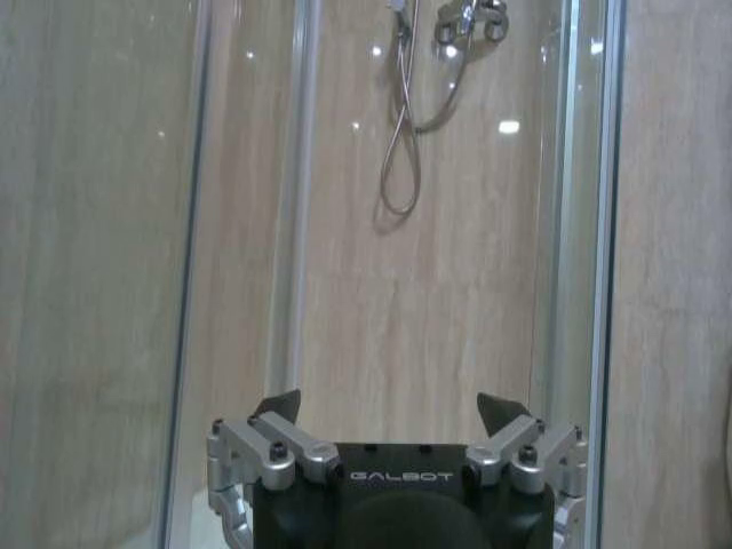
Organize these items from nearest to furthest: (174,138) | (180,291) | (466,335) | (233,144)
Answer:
1. (180,291)
2. (174,138)
3. (233,144)
4. (466,335)

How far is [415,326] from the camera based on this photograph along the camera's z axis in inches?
41.02

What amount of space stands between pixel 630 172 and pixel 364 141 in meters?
0.710

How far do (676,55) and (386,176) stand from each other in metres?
0.777

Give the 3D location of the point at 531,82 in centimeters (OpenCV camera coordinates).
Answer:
(45.4, -42.2, 103.4)

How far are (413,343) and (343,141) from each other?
49.6cm

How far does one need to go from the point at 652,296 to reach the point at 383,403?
71.1cm

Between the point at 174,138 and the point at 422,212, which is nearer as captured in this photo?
the point at 174,138

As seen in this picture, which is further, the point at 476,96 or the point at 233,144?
the point at 476,96

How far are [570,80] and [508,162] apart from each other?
22.6 centimetres

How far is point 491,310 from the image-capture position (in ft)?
3.293

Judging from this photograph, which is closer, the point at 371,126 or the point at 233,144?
the point at 233,144

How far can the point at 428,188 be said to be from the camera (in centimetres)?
107.1

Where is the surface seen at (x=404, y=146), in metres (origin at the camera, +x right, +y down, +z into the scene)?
(0.106, -0.302, 1.093)

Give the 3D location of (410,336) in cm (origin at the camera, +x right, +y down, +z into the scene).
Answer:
(11.6, 10.8, 104.2)

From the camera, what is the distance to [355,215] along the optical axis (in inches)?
43.47

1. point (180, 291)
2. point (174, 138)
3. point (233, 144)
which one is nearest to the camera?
point (180, 291)

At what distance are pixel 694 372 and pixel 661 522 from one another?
0.277 metres

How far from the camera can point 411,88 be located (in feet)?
3.616

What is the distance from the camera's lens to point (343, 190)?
111.7 cm

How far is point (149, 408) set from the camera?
68.3 centimetres

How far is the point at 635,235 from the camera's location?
94.7cm

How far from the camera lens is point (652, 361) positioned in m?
0.915
